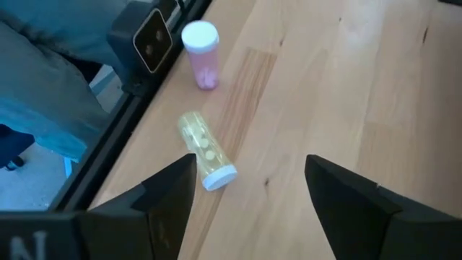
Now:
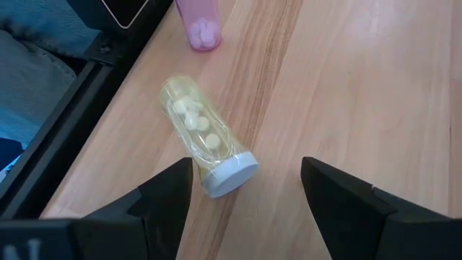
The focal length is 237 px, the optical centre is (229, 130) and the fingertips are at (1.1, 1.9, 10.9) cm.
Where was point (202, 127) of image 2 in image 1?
[203, 145]
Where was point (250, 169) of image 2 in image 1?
[232, 175]
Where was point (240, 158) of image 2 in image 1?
[226, 168]
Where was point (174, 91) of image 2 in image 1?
[187, 120]
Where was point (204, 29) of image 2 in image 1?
[208, 77]
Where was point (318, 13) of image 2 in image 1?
[286, 67]
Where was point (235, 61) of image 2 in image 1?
[227, 98]
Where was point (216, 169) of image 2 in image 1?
[212, 174]
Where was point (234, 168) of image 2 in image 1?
[222, 174]
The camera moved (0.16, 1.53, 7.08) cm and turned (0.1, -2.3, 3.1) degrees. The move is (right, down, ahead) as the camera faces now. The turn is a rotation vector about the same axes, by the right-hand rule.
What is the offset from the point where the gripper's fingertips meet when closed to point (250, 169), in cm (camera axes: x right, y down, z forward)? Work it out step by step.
In image 1: (232, 175)
Lens distortion: small
With the camera's turn undone = (232, 175) rotated by (-0.1, 2.3, -3.1) degrees = (244, 175)
Parallax in x = 244 - 250 = -6 px, too small to triangulate
Depth by eye ≈ 10.9 cm
Right of the camera = (x - centre x) * depth / focal length = (250 - 229) * 10.9 / 237 = 1.0 cm
Down from the camera = (y - centre y) * depth / focal length = (169 - 130) * 10.9 / 237 = 1.8 cm
Offset = (right, down, depth) - fingertips = (1.0, 1.8, 10.9) - (1.1, 1.9, 10.9) = (-0.1, -0.1, 0.0) cm
Would closing now pinch that exact spot? yes
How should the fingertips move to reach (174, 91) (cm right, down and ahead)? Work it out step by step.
In image 1: (187, 120)
Lens distortion: small
With the camera's turn undone = (187, 120) rotated by (-0.1, 2.3, -3.1) degrees = (196, 122)
Parallax in y = 122 - 91 = 31 px
Pixels from centre = 122 - 130 = -8 px
Depth = (focal length * move down - pixels from centre * move ahead) / parallax = (237 * 1.53 - (-8) * 7.08) / 31 = (362.61 - (-56.64)) / 31 = 419.25 / 31 = 13.5 cm
Right of the camera = (x - centre x) * depth / focal length = (174 - 229) * 13.5 / 237 = -3.1 cm
Down from the camera = (y - centre y) * depth / focal length = (91 - 130) * 13.5 / 237 = -2.2 cm
Offset = (right, down, depth) - fingertips = (-3.1, -2.2, 13.5) - (1.1, 1.9, 10.9) = (-4.2, -4.1, 2.6) cm
Would closing now pinch that exact spot? no
